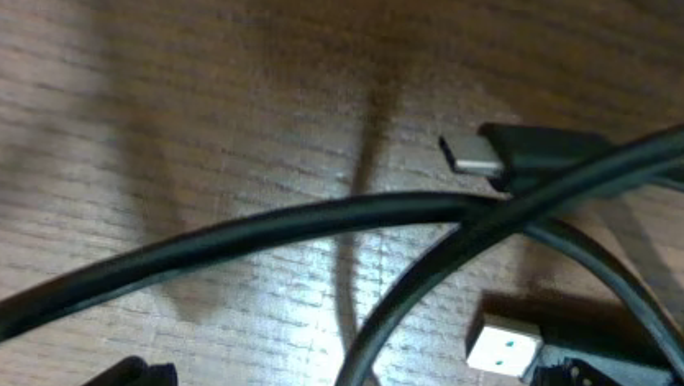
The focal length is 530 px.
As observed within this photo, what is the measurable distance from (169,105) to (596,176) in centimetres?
6.8

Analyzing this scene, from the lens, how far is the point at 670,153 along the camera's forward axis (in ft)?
0.235

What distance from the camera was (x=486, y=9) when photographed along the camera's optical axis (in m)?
0.084

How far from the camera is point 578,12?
8.5cm

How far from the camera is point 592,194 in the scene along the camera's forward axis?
7.0 centimetres

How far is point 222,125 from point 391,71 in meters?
0.030

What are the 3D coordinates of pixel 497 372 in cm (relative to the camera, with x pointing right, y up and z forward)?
(3.3, -3.8, 11.2)

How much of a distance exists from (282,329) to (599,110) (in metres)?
0.075

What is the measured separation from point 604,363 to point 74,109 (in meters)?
0.111

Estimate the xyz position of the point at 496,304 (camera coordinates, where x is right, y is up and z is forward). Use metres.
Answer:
(0.032, -0.023, 0.110)

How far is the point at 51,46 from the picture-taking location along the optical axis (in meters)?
0.087

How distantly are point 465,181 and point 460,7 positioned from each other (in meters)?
0.031

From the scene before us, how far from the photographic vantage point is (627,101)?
0.298 ft

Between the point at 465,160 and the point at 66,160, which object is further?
the point at 66,160

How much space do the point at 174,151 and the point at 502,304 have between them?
0.072m

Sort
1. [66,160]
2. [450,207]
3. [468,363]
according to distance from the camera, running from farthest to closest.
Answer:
[468,363] > [66,160] > [450,207]

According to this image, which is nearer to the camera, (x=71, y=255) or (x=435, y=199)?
(x=435, y=199)

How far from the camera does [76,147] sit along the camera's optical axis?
9.5 cm

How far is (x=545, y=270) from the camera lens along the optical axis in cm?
10.6

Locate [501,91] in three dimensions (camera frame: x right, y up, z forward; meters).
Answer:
(0.027, 0.017, 0.090)

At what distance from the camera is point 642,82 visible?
0.089 metres

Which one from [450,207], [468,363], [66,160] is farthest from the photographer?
[468,363]

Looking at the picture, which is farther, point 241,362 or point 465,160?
point 241,362
